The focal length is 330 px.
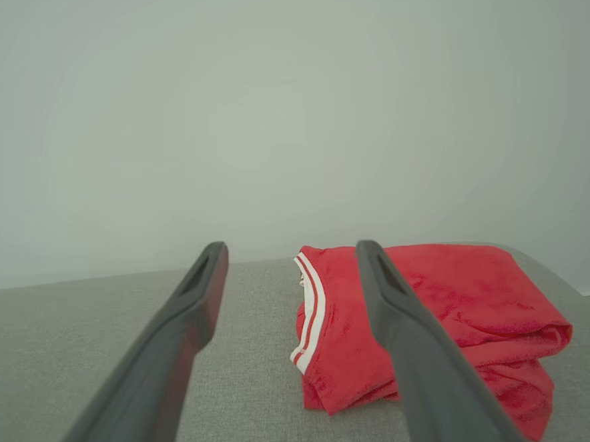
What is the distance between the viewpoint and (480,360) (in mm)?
235

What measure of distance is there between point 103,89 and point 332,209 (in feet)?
1.318

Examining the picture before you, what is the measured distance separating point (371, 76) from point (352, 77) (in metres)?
0.027

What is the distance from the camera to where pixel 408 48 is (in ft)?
1.488

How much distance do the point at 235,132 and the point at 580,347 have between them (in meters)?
0.488

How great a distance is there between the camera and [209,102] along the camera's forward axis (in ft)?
1.622

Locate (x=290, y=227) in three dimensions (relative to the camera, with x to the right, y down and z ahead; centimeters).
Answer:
(-0.7, 1.2, 58.2)

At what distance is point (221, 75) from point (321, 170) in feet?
0.683

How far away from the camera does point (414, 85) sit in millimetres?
476

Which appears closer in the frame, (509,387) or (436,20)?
(509,387)

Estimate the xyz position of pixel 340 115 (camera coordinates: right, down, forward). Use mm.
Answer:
(68, -158, 494)

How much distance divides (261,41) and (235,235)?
0.313 m

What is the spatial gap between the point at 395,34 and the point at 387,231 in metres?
0.306

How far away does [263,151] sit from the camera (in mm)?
525

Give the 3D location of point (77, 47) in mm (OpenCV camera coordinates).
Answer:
(-307, -247, 443)

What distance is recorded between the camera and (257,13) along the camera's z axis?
44.0 centimetres

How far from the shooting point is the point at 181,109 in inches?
19.54

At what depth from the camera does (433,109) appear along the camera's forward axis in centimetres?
49.3

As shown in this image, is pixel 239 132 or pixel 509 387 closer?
pixel 509 387

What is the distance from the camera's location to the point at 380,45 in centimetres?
45.1

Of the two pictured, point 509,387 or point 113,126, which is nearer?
point 509,387
